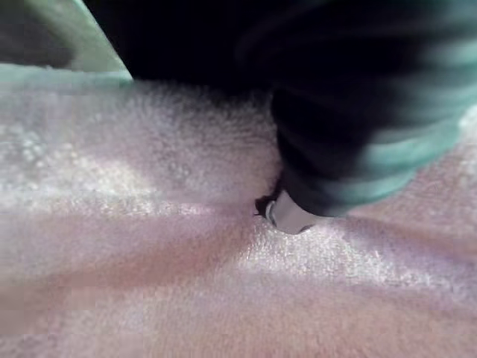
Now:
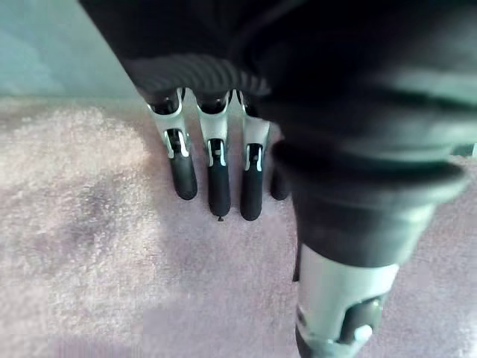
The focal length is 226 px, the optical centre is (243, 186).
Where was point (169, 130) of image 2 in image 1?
moved
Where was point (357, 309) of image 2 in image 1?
moved
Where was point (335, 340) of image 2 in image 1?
moved
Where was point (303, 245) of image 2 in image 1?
on the gripper
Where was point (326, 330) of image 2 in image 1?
moved
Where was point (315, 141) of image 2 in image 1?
on the gripper
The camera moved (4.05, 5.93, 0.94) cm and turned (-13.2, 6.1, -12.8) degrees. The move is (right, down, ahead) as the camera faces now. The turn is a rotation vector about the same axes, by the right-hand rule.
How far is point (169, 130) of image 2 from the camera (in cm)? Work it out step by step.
Match in image 1: it moved, so can't triangulate
Depth by eye ≈ 12.6 cm
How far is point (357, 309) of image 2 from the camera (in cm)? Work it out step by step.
Match in image 1: it moved, so can't triangulate
Depth by eye ≈ 7.5 cm
